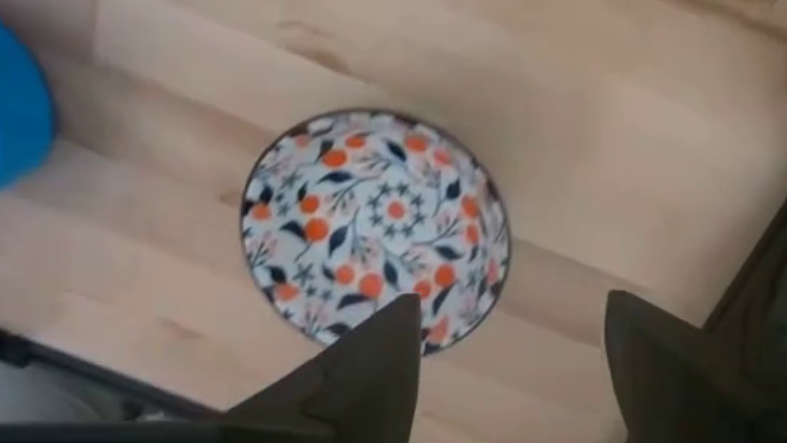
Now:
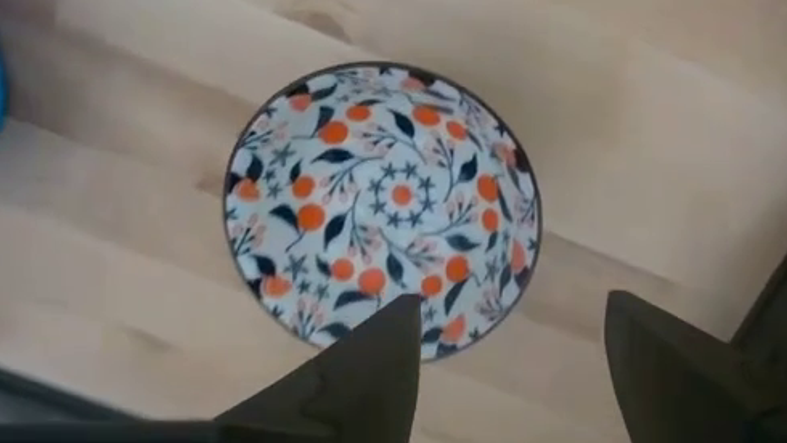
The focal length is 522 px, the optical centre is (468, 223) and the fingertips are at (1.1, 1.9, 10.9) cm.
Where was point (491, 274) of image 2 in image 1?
[472, 283]
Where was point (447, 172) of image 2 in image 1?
[435, 191]
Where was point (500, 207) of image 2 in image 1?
[480, 225]
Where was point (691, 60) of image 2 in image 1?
[657, 93]
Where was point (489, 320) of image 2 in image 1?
[467, 324]
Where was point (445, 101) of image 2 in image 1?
[429, 137]
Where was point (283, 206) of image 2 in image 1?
[292, 222]
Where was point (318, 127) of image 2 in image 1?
[321, 155]
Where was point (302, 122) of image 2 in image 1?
[306, 153]
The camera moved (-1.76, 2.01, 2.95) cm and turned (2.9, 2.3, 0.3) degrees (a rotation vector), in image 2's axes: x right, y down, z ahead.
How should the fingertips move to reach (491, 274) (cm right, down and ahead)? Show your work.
In image 1: (472, 283)
Lens distortion: small
With the camera's turn undone = (472, 283) rotated by (-2.9, -2.3, -0.3) degrees = (451, 310)
Shift in x = 451 - 491 = -40 px
Pixels from centre = 451 - 468 = -17 px
Depth = (focal length × move right - pixels from centre × move ahead) / shift = (522 × (-1.76) - (-17) × 2.95) / (-40) = (-918.72 - (-50.15)) / (-40) = -868.57 / (-40) = 21.7 cm
Right of the camera = (x - centre x) × depth / focal length = (491 - 468) × 21.7 / 522 = 1.0 cm
Down from the camera = (y - centre y) × depth / focal length = (274 - 223) × 21.7 / 522 = 2.1 cm
Offset = (right, down, depth) - fingertips = (1.0, 2.1, 21.7) - (1.1, 1.9, 10.9) = (-0.1, 0.2, 10.8) cm
Between the fingers? no
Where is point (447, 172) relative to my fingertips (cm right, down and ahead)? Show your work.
In image 1: (435, 191)
Lens distortion: small
With the camera's turn undone = (435, 191) rotated by (-2.9, -2.3, -0.3) degrees = (414, 218)
Shift in y = 218 - 172 = 46 px
Pixels from centre = 218 - 223 = -5 px
Depth = (focal length × move down - pixels from centre × move ahead) / shift = (522 × 2.01 - (-5) × 2.95) / 46 = (1049.22 - (-14.75)) / 46 = 1063.97 / 46 = 23.1 cm
Right of the camera = (x - centre x) × depth / focal length = (447 - 468) × 23.1 / 522 = -0.9 cm
Down from the camera = (y - centre y) × depth / focal length = (172 - 223) × 23.1 / 522 = -2.3 cm
Offset = (right, down, depth) - fingertips = (-0.9, -2.3, 23.1) - (1.1, 1.9, 10.9) = (-2.0, -4.2, 12.2) cm
Between the fingers? no
